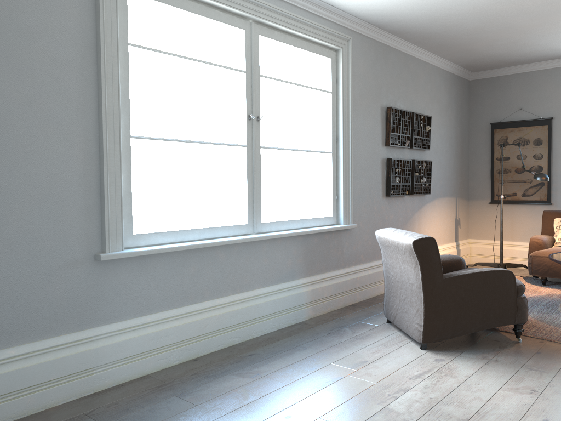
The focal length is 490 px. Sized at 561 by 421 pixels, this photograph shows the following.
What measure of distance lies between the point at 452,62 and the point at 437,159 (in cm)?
129

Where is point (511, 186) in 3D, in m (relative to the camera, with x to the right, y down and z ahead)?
(3.17, -0.28, 6.67)

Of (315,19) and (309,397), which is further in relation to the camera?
(315,19)

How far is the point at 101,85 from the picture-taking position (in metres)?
2.73

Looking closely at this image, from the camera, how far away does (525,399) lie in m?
2.58

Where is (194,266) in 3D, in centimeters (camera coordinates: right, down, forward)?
(-58, 40, 330)

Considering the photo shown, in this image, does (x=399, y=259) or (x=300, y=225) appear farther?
(x=300, y=225)

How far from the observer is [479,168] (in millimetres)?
6975

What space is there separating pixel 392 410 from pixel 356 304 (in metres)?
2.24

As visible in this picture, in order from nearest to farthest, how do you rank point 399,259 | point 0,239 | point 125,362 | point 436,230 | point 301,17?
point 0,239 < point 125,362 < point 399,259 < point 301,17 < point 436,230

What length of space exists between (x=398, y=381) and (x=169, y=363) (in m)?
1.42

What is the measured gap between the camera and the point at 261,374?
9.73ft

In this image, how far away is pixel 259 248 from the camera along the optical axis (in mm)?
3776

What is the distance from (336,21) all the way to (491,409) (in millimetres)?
3440

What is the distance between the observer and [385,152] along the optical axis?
523cm

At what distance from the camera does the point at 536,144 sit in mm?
6444

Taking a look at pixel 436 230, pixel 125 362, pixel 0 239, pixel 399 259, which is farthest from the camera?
pixel 436 230

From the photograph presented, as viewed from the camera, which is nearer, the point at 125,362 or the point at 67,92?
the point at 67,92

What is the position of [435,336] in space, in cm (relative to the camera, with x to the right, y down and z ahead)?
(107, 89, 335)

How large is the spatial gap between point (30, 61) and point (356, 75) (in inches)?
123

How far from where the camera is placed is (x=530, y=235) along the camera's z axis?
259 inches

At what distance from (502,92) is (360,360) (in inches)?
200

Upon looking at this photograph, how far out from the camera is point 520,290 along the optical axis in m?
3.45
